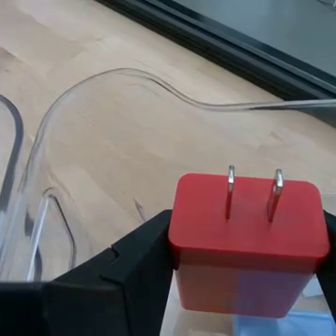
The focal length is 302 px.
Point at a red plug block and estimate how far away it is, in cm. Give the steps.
Pixel: (247, 234)
Edge pixels: (169, 235), (328, 248)
Span in the image = sqrt((328 - 169)**2 + (248 - 235)**2) = 160 px
True span ~ 4.4 cm
Depth = focal length * true span / span in the image = 302 * 4.4 / 160 = 8.3 cm
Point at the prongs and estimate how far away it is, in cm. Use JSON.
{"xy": [275, 195], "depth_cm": 8.2}
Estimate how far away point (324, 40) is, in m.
1.667
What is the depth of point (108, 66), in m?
0.275
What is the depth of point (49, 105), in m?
0.247
